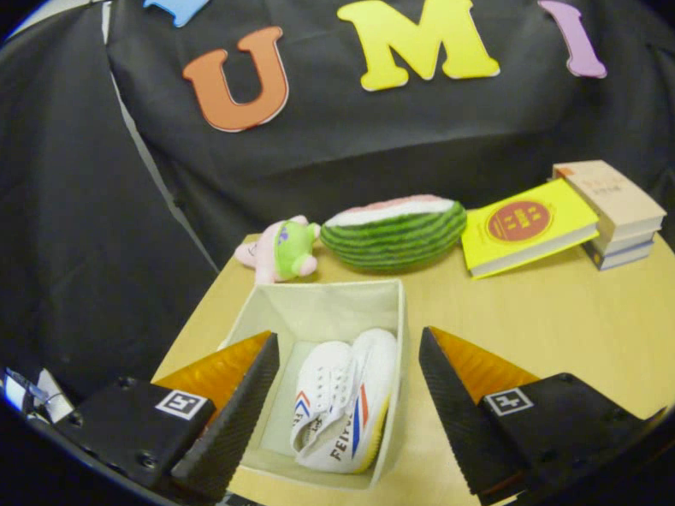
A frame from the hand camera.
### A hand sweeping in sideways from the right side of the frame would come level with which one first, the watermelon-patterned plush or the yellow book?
The yellow book.

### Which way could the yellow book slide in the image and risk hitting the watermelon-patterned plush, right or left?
Left.

